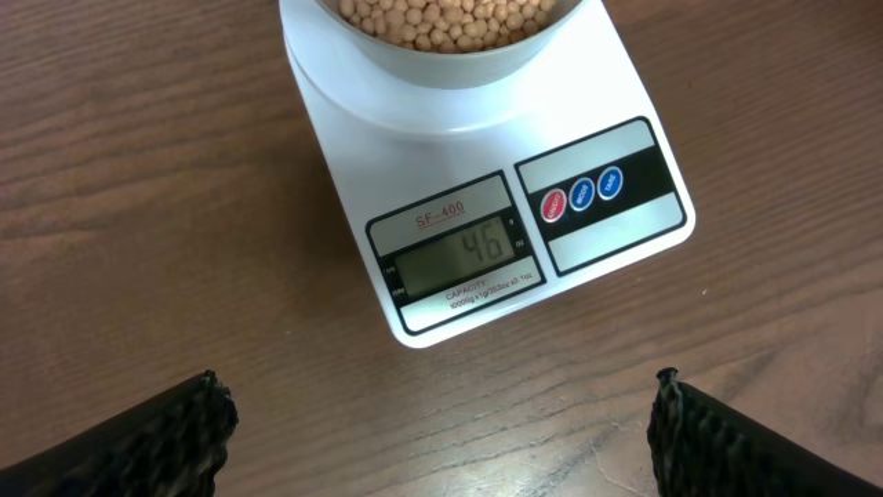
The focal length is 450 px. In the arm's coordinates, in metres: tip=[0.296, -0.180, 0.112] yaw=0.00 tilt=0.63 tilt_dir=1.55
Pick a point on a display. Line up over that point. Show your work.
Display: pixel (473, 249)
Going straight down, the gripper lands at: (439, 365)
Error right in the image ≈ 0.015 m
Error up in the image ≈ 0.053 m
Image right, in the arm's axes = (cos(yaw), sin(yaw)) = (cos(0.00), sin(0.00)) = (1.000, 0.000)
Image up, in the arm's axes = (-sin(yaw), cos(yaw)) = (0.000, 1.000)
Move = error right * image right + error up * image up = 0.015 * (1.000, 0.000) + 0.053 * (0.000, 1.000) = (0.015, 0.053) m
Goal = tip + move = (0.296, -0.180) + (0.015, 0.053) = (0.311, -0.127) m
Distance to move = sqrt(0.015^2 + 0.053^2) = 0.055 m
Lined up before the move (within 0.02 m)? 0.055 >= 0.02, so no
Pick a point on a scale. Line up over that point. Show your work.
Scale: pixel (511, 185)
Going straight down, the gripper lands at: (439, 365)
Error right in the image ≈ 0.032 m
Error up in the image ≈ 0.082 m
Image right, in the arm's axes = (cos(yaw), sin(yaw)) = (cos(0.00), sin(0.00)) = (1.000, 0.000)
Image up, in the arm's axes = (-sin(yaw), cos(yaw)) = (0.000, 1.000)
Move = error right * image right + error up * image up = 0.032 * (1.000, 0.000) + 0.082 * (0.000, 1.000) = (0.032, 0.082) m
Goal = tip + move = (0.296, -0.180) + (0.032, 0.082) = (0.328, -0.098) m
Distance to move = sqrt(0.032^2 + 0.082^2) = 0.088 m
Lined up before the move (within 0.02 m)? 0.088 >= 0.02, so no
